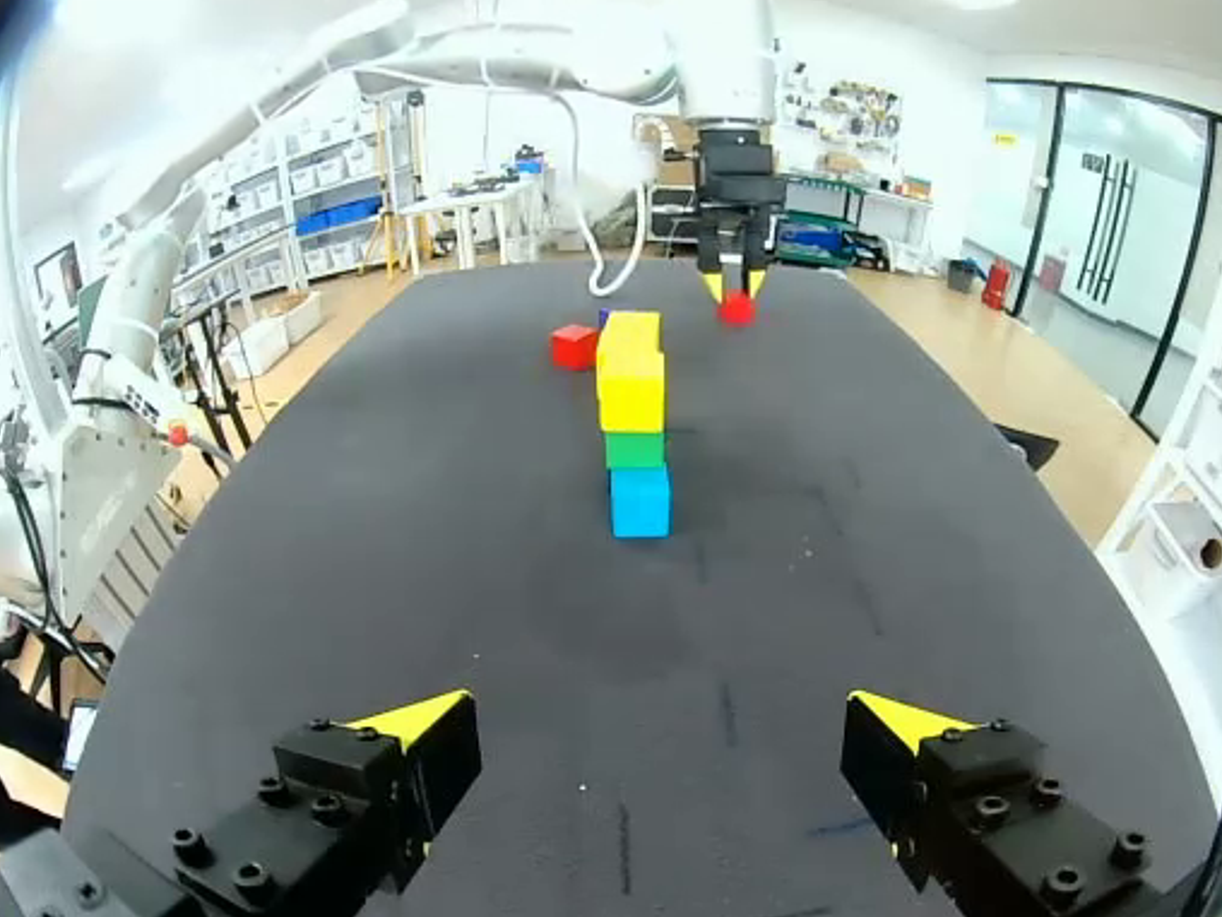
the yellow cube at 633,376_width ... 3.0 cm.
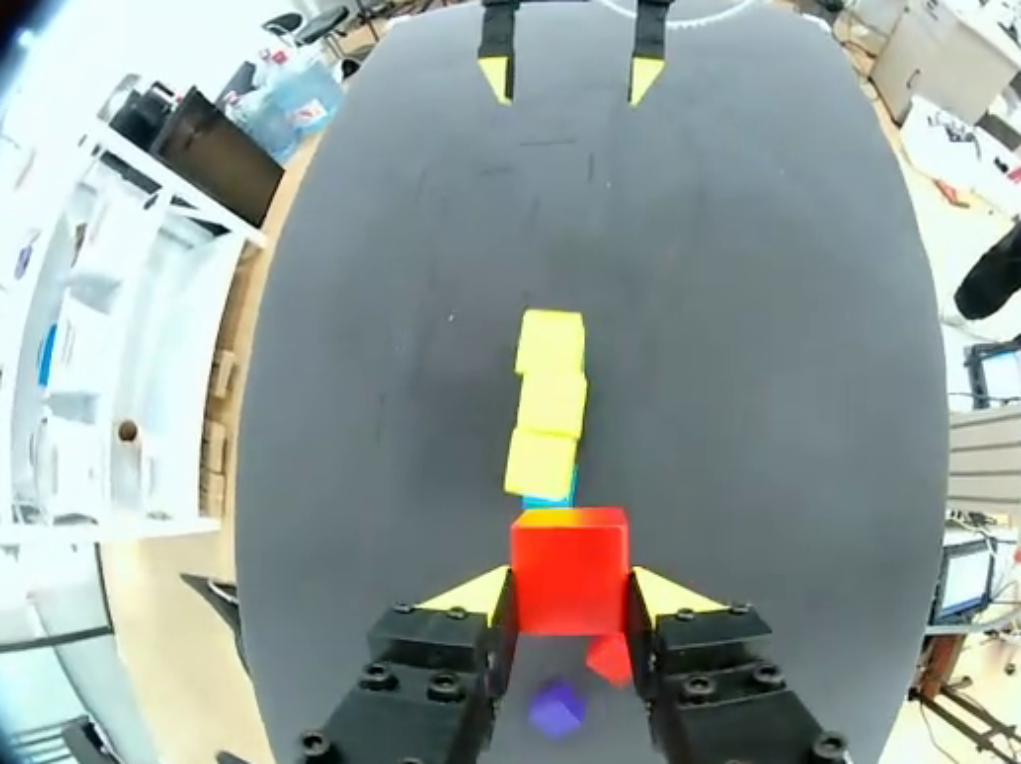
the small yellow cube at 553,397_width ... 3.3 cm.
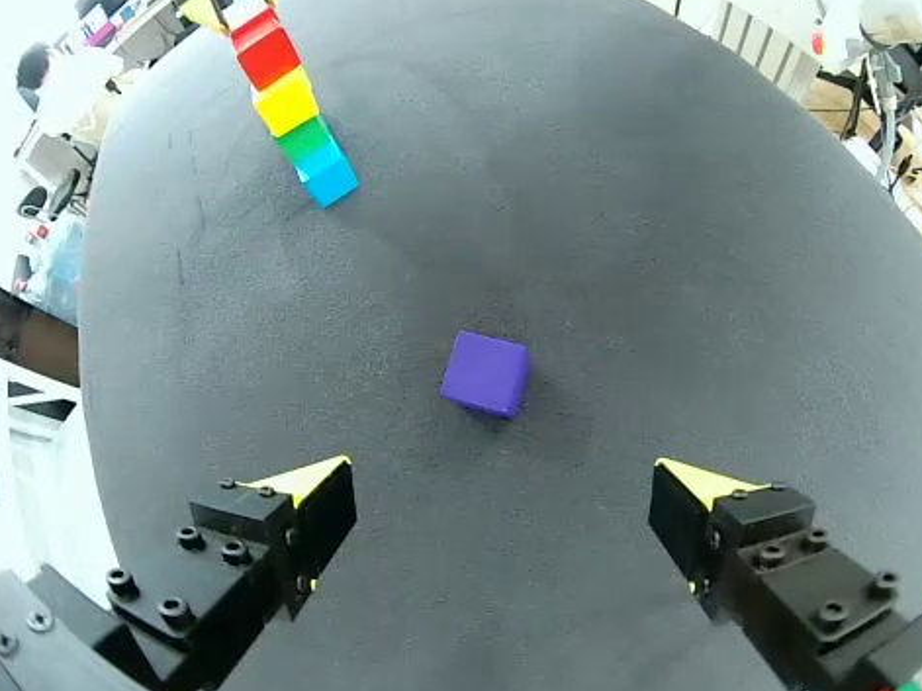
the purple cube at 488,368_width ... 3.3 cm.
